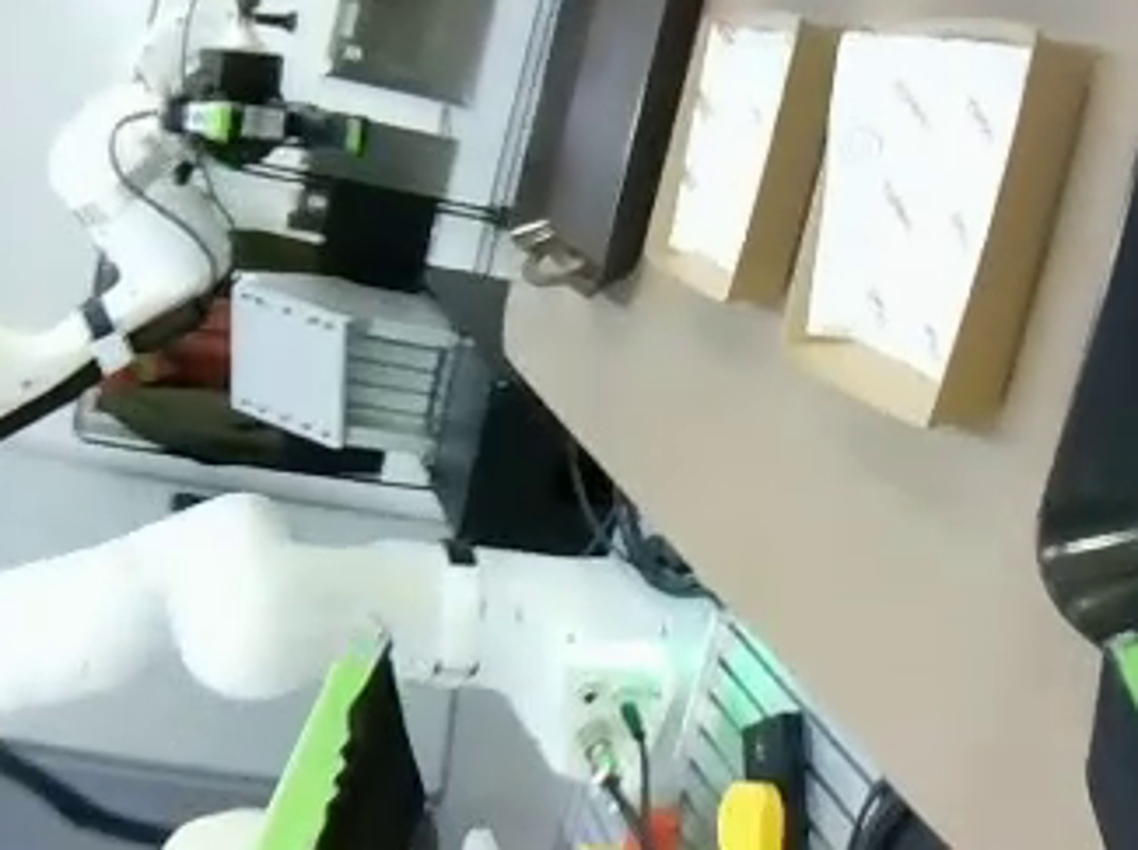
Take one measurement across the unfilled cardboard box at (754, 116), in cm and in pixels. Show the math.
Real size: about 14.5 cm
Edge pixels: (711, 294), (780, 15)
Size in pixels = sqrt((780 - 711)^2 + (294 - 15)^2) = 287 px
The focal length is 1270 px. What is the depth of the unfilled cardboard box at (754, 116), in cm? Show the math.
Distance from the camera = focal length * real size / size in pixels = 1270 * 14.5 / 287 = 64.2 cm
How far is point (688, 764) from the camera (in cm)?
92.6
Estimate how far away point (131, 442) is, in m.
3.911
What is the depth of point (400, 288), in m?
2.413
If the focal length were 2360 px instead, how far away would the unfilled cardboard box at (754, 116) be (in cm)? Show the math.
Distance from the camera = focal length * real size / size in pixels = 2360 * 14.5 / 287 = 119.2 cm
